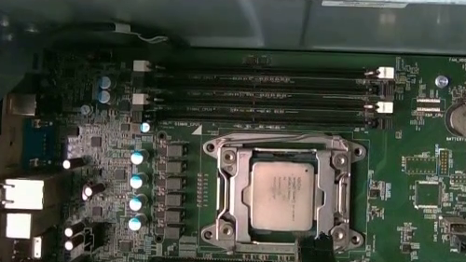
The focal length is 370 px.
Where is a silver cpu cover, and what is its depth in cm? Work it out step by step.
Position in the image: (271, 193)
Opposite edges: (218, 192), (348, 195)
Size in the image = sqrt((348 - 218)**2 + (195 - 192)**2) = 130 px
True size ~ 8.2 cm
Depth = focal length * true size / size in the image = 370 * 8.2 / 130 = 23.3 cm
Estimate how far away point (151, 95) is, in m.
0.23
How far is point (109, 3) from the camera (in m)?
0.15
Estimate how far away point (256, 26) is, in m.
0.18
